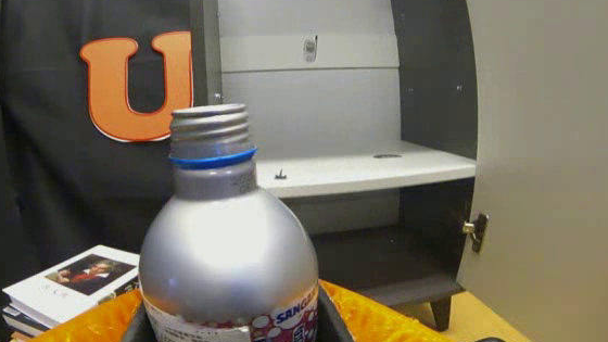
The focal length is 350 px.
The range offset of the cabinet near x=314, y=66 beyond the bottle near x=229, y=283 is 0.524 metres.
From the viewpoint of this photo, the spot at x=451, y=201 is 0.510 metres away.
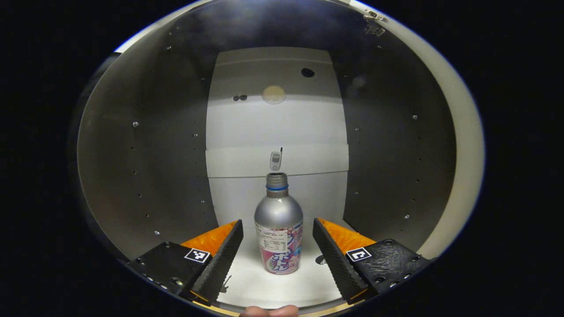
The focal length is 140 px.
From the viewpoint of this photo, the bottle near x=278, y=224 is 0.135 metres away.
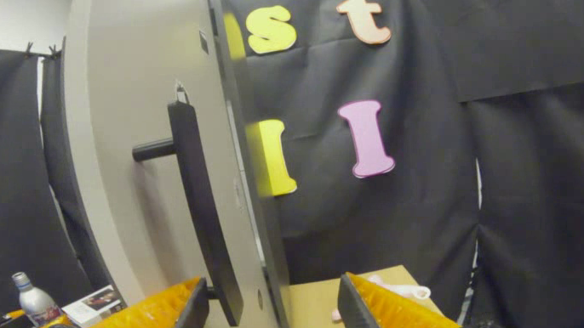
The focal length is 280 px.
From the viewpoint of this photo, the spot at x=436, y=180 is 0.612 metres away.
